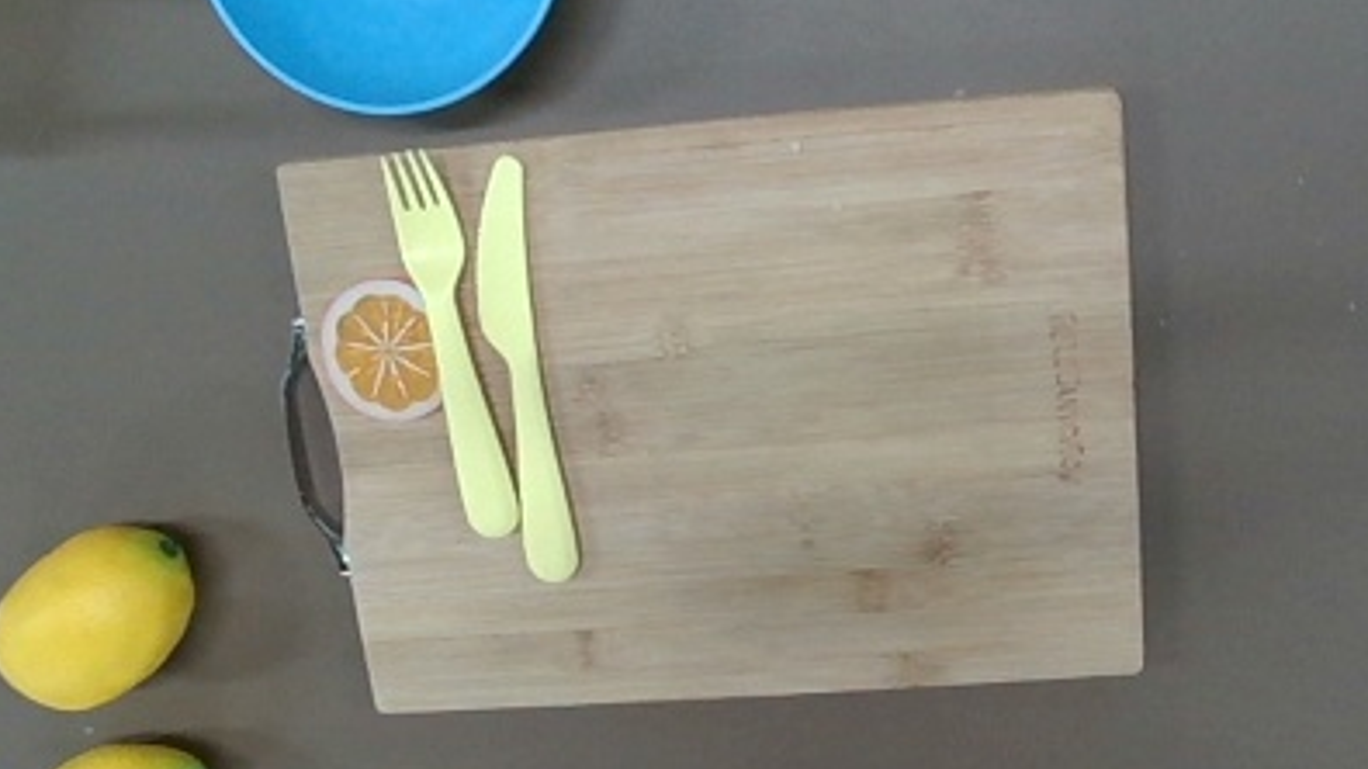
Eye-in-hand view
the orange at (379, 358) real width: 2 inches
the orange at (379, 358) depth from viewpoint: 21 inches
